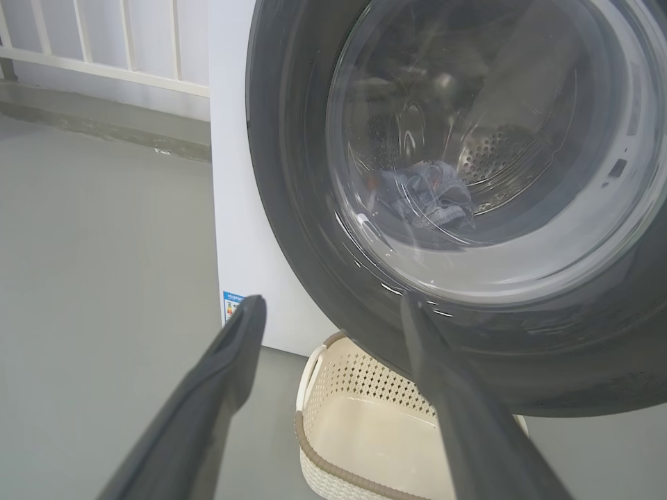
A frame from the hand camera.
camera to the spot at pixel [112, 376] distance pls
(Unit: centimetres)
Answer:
approximately 56.0 centimetres
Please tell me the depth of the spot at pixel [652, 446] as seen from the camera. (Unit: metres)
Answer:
approximately 0.574 metres
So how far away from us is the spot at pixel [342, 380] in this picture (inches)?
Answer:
approximately 22.7 inches
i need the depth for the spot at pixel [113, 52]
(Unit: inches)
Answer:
approximately 45.8 inches
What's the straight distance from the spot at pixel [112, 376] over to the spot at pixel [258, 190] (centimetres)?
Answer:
approximately 41.4 centimetres
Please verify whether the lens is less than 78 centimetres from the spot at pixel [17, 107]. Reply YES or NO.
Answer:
NO
